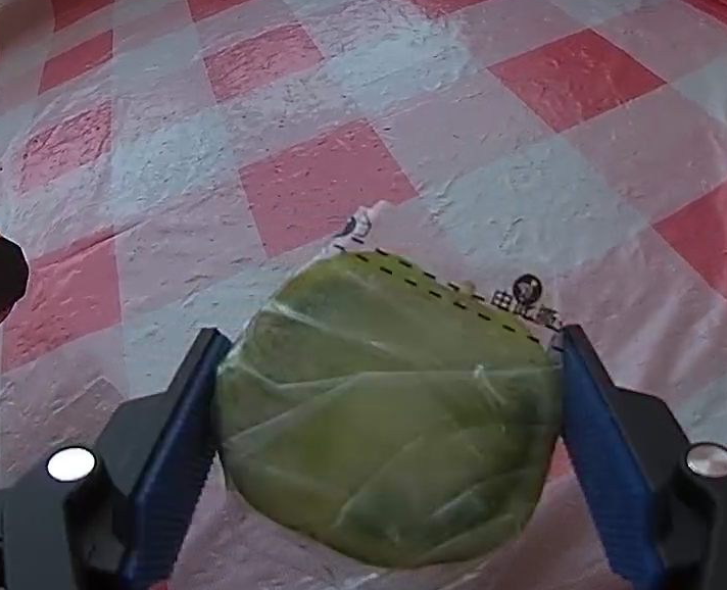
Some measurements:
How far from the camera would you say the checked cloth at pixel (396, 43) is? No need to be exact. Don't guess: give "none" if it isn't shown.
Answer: About 28 cm
